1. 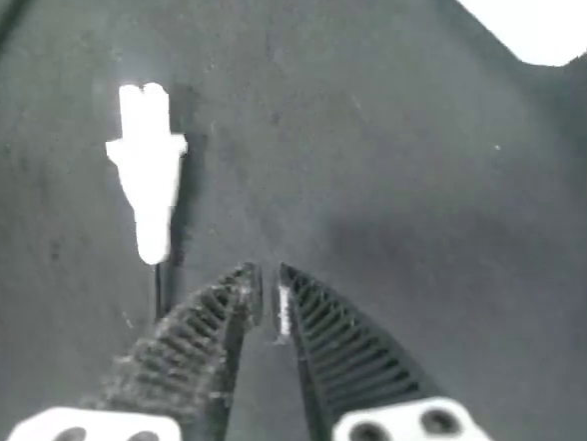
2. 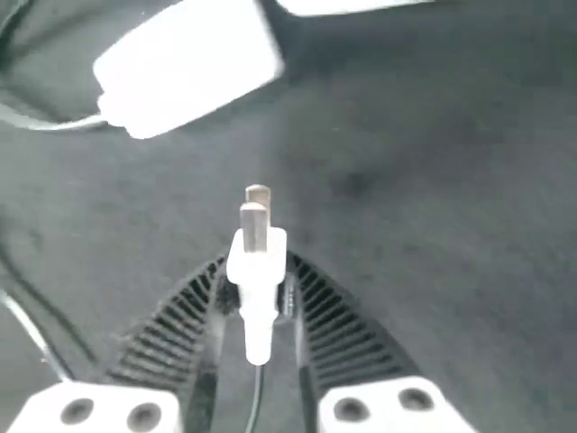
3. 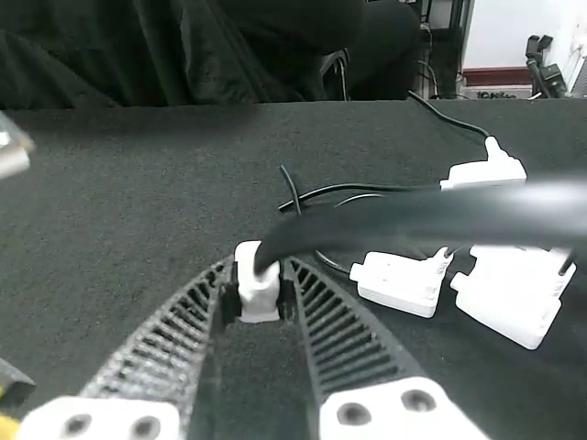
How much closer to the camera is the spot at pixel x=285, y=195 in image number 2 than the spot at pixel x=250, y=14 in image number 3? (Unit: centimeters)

29.1 centimetres

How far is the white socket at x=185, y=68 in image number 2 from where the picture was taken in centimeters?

around 13.4 centimetres

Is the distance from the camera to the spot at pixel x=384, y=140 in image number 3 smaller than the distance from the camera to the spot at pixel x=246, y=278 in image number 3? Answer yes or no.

no

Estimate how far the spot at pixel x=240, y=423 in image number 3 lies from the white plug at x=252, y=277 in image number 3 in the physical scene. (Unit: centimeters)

around 14.8 centimetres

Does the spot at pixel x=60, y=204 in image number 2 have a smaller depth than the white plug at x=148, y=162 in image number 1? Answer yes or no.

no

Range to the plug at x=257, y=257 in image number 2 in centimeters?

around 11.6 centimetres

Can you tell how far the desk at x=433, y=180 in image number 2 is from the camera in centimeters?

around 12.8 centimetres

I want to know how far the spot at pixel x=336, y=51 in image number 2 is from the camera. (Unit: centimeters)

around 12.4 centimetres

